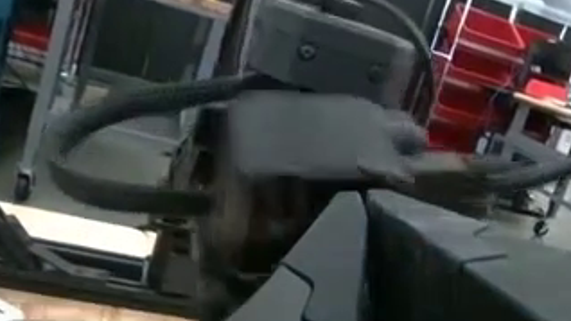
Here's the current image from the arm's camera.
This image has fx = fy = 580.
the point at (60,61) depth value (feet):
7.3
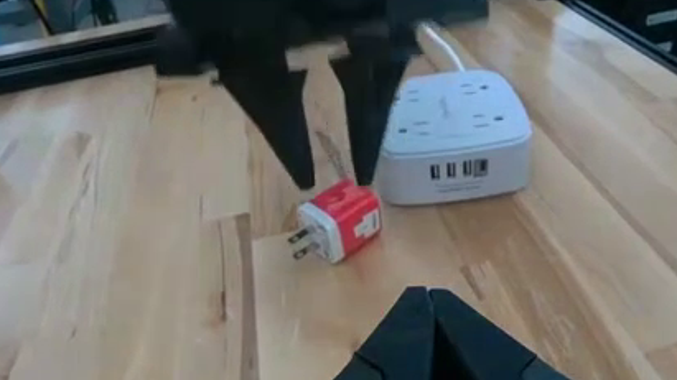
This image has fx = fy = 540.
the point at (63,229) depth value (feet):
1.3
